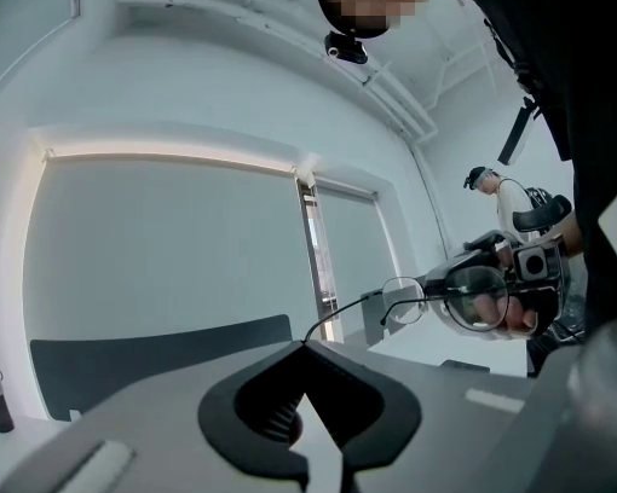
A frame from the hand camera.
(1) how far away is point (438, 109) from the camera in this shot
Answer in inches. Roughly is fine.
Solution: 71 inches from the camera.
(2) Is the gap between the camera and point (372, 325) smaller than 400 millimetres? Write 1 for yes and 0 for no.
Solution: 0
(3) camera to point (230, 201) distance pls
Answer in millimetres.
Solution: Roughly 722 millimetres from the viewpoint.
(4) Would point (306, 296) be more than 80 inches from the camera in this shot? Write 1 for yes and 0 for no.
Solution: 0
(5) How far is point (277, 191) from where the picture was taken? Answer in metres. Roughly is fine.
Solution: Point (277, 191) sits about 0.87 metres away.
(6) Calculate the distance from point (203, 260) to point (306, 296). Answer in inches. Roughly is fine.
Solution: 18 inches or so.
